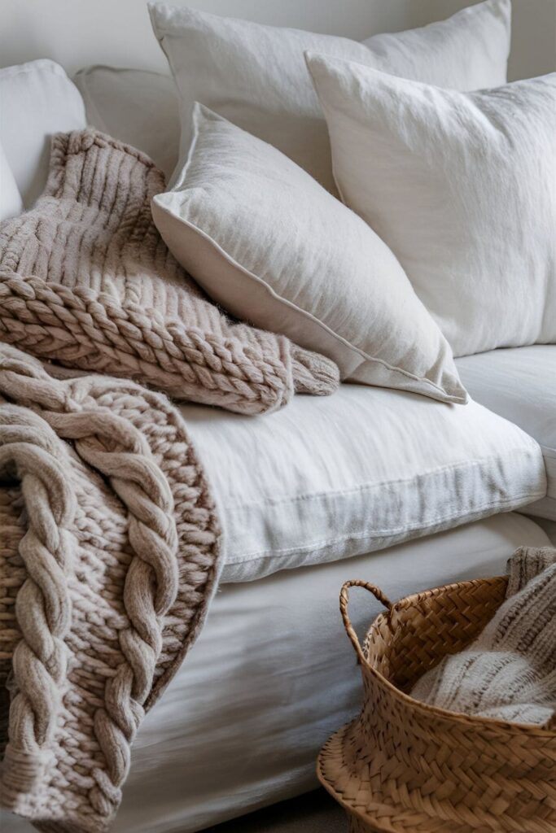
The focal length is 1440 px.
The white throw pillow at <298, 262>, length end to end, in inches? 20.2 in
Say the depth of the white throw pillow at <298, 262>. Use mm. 1989 mm
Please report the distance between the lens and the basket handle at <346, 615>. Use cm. 183.9 cm
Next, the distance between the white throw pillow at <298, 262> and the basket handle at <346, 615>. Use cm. 49.6 cm
